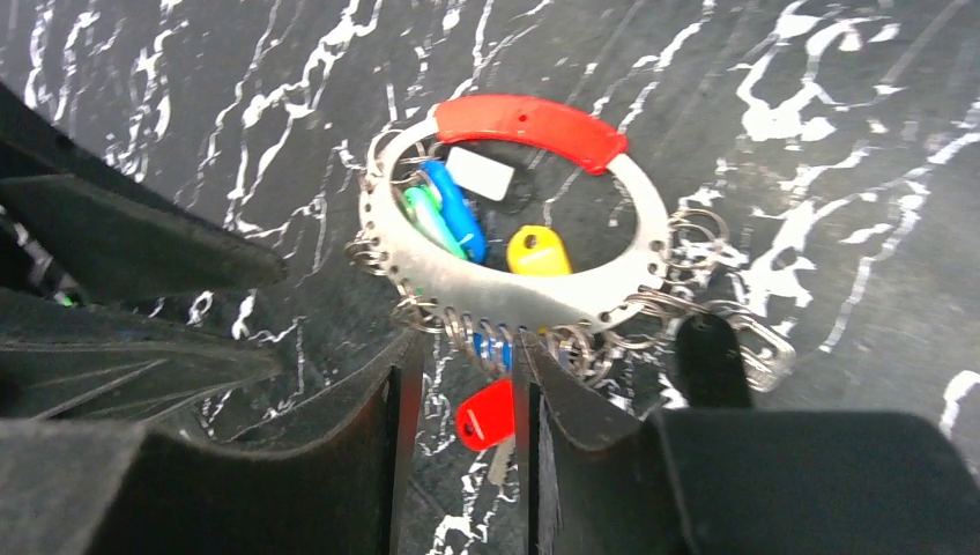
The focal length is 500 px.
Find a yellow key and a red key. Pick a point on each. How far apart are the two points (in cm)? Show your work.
Yellow key: at (535, 249), depth ~ 19.7 cm
Red key: at (484, 413), depth ~ 21.4 cm
Difference in the image plane ~ 7.2 cm
Depth difference = 21.4 - 19.7 = 1.7 cm
Distance = sqrt(difference in the image plane**2 + depth difference**2) = sqrt(7.2**2 + 1.7**2) = 7.4 cm
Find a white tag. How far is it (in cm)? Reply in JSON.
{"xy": [477, 172], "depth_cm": 21.0}
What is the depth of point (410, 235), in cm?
20.5
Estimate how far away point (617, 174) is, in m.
0.183
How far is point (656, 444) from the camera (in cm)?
3.8
